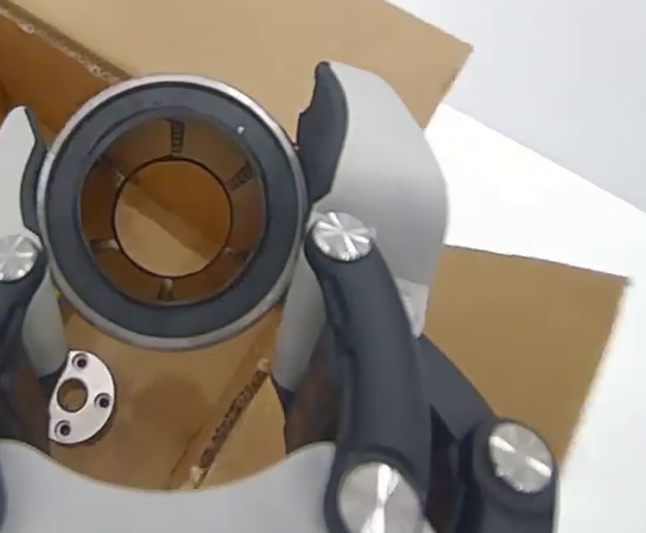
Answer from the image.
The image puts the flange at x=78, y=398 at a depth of 39.4cm.
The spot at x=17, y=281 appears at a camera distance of 8.4cm.
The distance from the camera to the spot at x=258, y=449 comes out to 26.2cm.
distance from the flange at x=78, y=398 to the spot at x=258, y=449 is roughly 19.2cm
